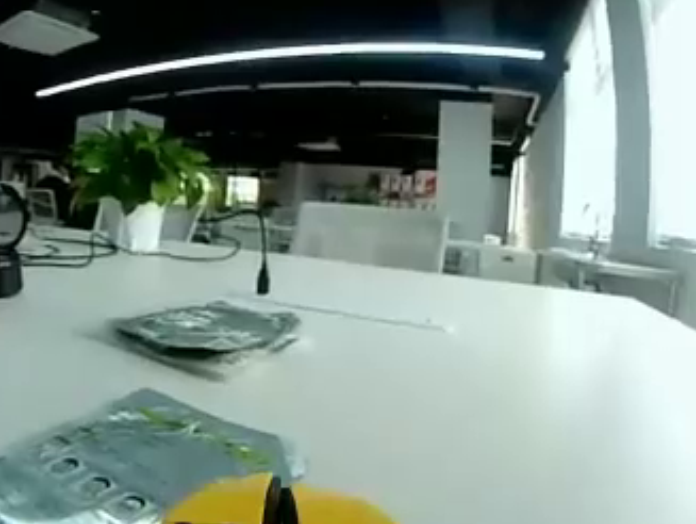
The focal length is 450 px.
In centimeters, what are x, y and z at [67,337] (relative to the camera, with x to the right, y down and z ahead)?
(-23.7, 6.5, 32.7)

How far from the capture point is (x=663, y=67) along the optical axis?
1.603 m

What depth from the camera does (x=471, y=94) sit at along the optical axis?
5.138 meters

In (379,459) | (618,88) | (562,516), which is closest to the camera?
(562,516)

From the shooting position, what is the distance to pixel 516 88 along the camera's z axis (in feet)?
15.427

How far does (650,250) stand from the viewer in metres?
1.705

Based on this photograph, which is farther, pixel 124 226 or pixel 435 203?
pixel 435 203

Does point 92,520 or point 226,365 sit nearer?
point 92,520

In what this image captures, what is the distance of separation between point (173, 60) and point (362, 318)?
441.4cm

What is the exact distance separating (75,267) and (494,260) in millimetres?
2731

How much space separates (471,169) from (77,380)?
17.572 feet

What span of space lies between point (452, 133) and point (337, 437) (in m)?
5.419

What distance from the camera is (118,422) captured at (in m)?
0.203

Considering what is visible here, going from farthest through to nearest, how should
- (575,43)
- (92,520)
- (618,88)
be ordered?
(575,43) > (618,88) > (92,520)

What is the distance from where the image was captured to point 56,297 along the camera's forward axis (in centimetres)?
45.6

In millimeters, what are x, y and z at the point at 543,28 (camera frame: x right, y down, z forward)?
(1767, -2017, 3317)

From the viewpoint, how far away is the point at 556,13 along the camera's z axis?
3056 mm

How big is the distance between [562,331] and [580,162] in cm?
331.9

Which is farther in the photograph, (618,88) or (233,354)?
(618,88)

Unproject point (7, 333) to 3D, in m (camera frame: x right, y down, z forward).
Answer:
(-0.293, 0.063, 0.307)

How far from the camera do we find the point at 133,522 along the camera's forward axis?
0.429 ft

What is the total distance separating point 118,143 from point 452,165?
4772 millimetres

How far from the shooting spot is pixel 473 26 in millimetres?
3481
